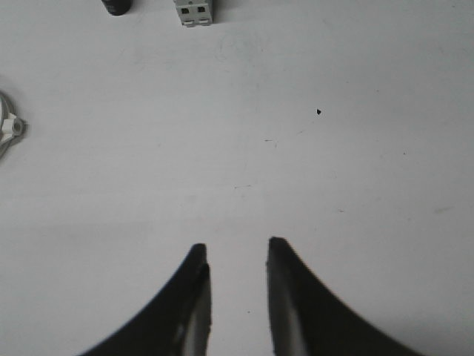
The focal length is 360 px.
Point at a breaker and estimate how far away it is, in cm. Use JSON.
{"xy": [195, 12], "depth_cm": 39.5}
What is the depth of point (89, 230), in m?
0.338
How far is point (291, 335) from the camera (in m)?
0.089
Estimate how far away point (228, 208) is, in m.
0.331
